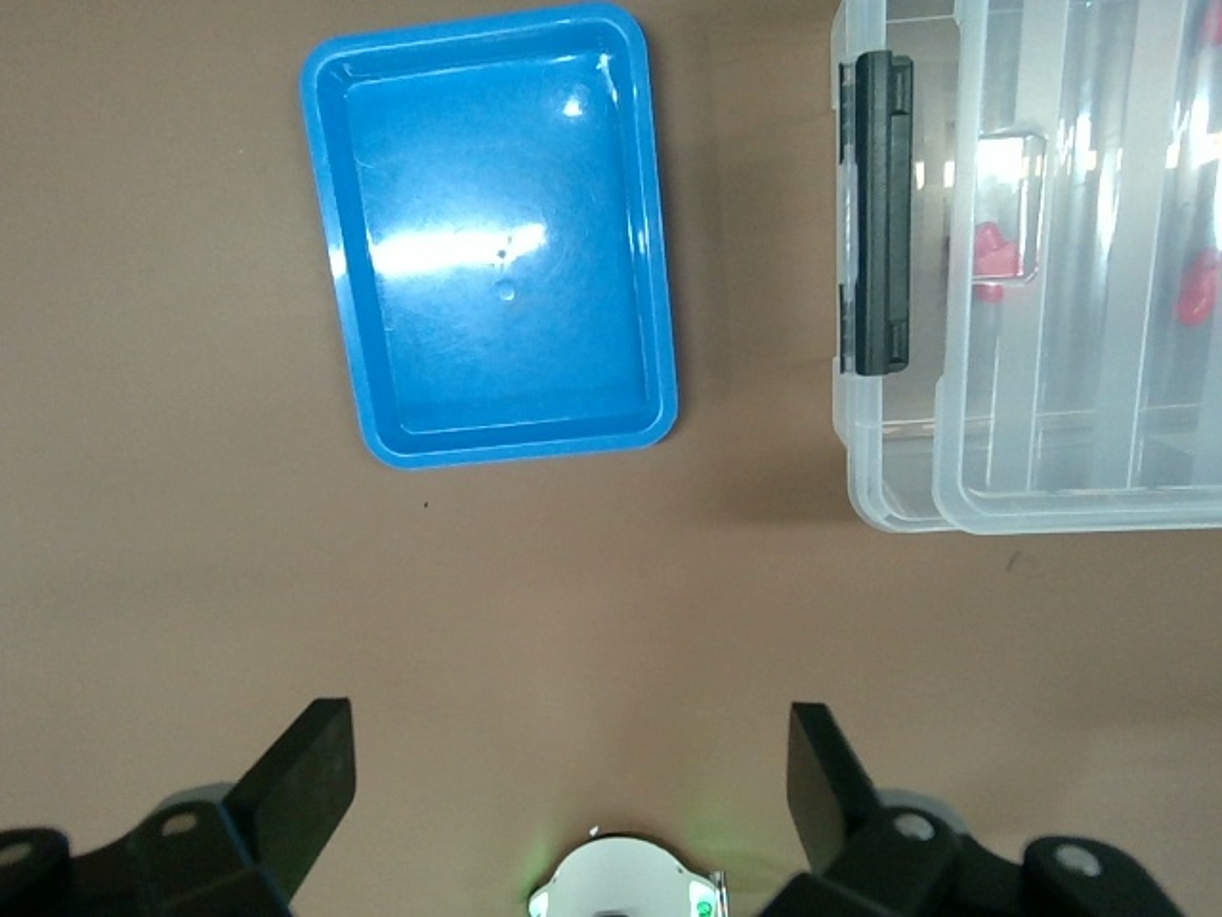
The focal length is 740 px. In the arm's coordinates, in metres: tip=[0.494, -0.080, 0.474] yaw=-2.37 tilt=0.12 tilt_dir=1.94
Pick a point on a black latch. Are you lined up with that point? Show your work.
Black latch: at (875, 86)
Going straight down, the gripper lands at: (630, 433)
Offset right in the image ≈ 0.143 m
Offset up in the image ≈ 0.218 m
Image right, in the arm's axes = (cos(yaw), sin(yaw)) = (cos(-2.37), sin(-2.37)) = (-0.717, -0.697)
Image up, in the arm's axes = (-sin(yaw), cos(yaw)) = (0.697, -0.717)
Move = offset right · image right + offset up · image up = 0.143 · (-0.717, -0.697) + 0.218 · (0.697, -0.717) = (0.049, -0.256) m
New position = tip + move = (0.494, -0.080) + (0.049, -0.256) = (0.543, -0.336) m
Length of the move = √(0.049² + (-0.256)²) = 0.261 m
Lined up (within 0.02 m)? 0.261 ≥ 0.02, so no
